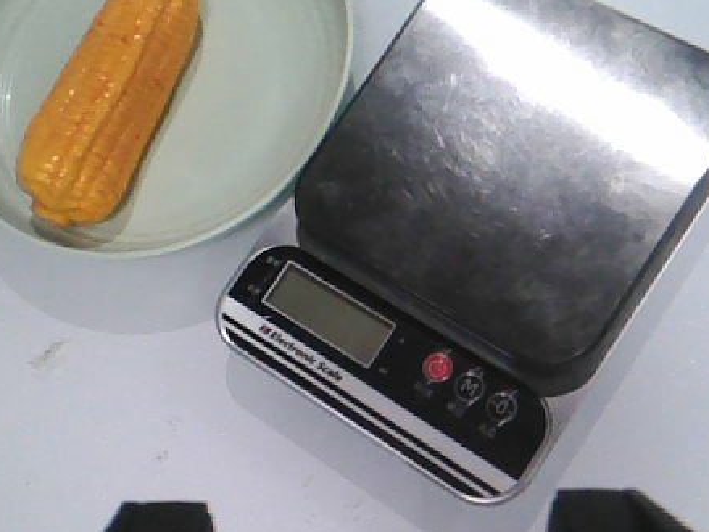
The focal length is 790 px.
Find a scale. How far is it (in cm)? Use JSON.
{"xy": [500, 195], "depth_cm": 31.0}
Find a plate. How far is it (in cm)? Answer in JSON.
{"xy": [260, 92], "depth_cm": 37.5}
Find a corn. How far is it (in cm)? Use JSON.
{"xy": [92, 131], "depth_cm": 33.8}
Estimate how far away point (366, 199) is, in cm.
31.7
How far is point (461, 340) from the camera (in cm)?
31.0
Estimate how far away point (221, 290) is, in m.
0.359
